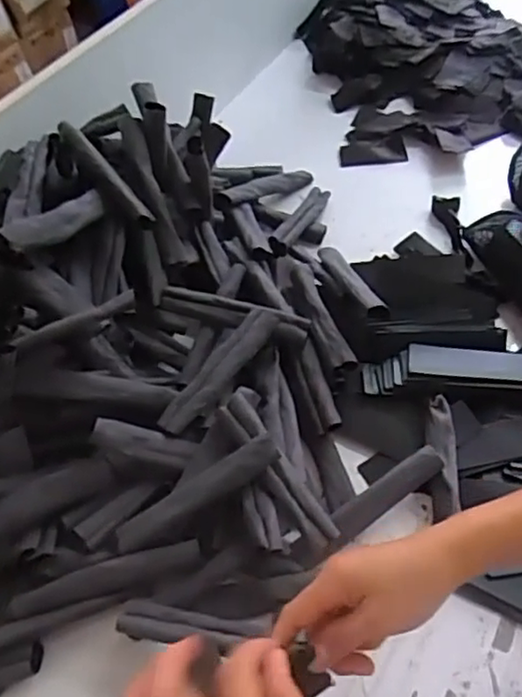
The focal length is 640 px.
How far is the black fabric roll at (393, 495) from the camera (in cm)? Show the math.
Endpoints: (331, 544), (441, 460)
Actual size ≈ 15.3 cm
Size in the image = √((441 - 331)² + (544 - 460)²) = 138 px
Distance = focal length × actual size / size in the image = 640 × 15.3 / 138 = 71.0 cm
